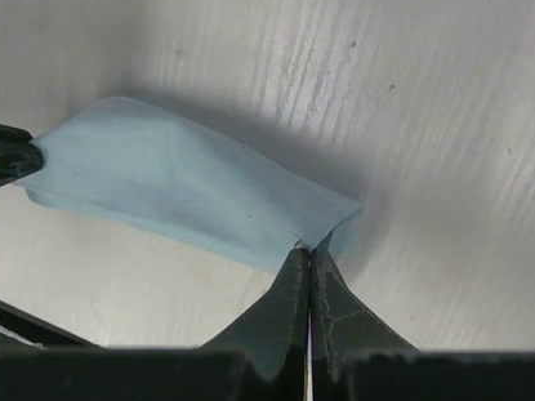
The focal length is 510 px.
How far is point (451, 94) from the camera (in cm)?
17.4
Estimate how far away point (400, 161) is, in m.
0.185
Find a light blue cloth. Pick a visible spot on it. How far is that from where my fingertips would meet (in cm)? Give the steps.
Where the fingertips would meet: pixel (310, 258), depth ≈ 14.9 cm
Light blue cloth: pixel (129, 161), depth ≈ 18.6 cm
Forward = object depth - fingertip depth = 18.6 - 14.9 = 3.7 cm
Right of the fingertips ≈ -6.8 cm
Down from the fingertips ≈ -3.2 cm
Straight-line distance = √(forward² + right² + down²) = √(3.7² + (-6.8)² + (-3.2)²) = 8.4 cm
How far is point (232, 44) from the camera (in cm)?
19.2
